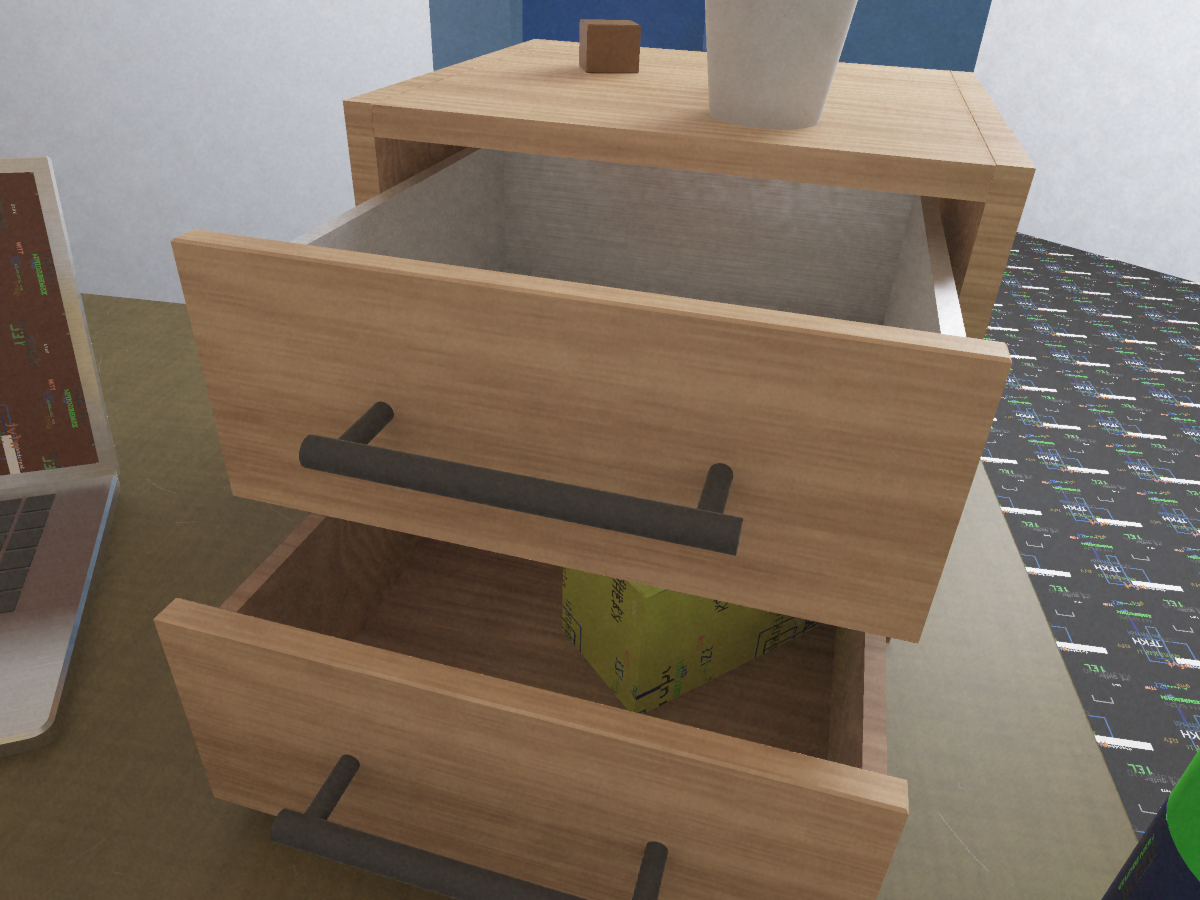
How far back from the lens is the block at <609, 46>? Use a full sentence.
The block at <609, 46> lies at roughly 48.3 centimetres from the camera.
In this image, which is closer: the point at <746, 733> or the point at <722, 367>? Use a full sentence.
Checking the point at <746, 733> against the point at <722, 367>, the one with less depth is the point at <722, 367>.
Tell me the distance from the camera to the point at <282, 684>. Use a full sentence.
The camera is separated from the point at <282, 684> by 29.8 centimetres.
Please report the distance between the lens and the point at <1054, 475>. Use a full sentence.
Seen from the camera, the point at <1054, 475> lies at a depth of 174.7 centimetres.
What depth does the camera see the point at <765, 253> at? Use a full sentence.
From where the picture was taken, the point at <765, 253> is about 49.7 centimetres away.
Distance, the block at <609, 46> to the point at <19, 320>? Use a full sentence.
The block at <609, 46> and the point at <19, 320> sit about 40.0 centimetres from each other.
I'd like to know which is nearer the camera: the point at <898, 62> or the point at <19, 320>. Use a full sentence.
Looking at the point at <898, 62> and the point at <19, 320>, the camera sits closer to the point at <19, 320>.
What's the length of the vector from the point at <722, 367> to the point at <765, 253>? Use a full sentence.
The actual distance between the point at <722, 367> and the point at <765, 253> is close to 27.7 centimetres.
